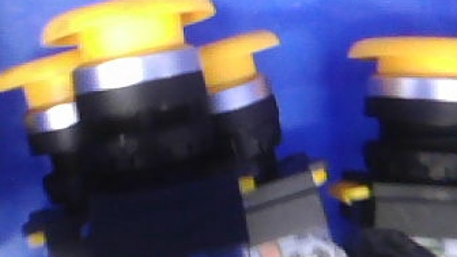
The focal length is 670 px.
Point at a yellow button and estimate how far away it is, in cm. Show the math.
Pixel: (144, 23)
Edge pixels: (44, 42), (214, 11)
Apparent size = sqrt((214 - 44)**2 + (42 - 11)**2) = 173 px
Physical size ~ 3.7 cm
Distance from the camera = focal length * physical size / apparent size = 670 * 3.7 / 173 = 14.3 cm
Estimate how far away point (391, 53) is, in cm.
16.8
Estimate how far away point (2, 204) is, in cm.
18.9
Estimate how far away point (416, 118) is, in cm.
16.8
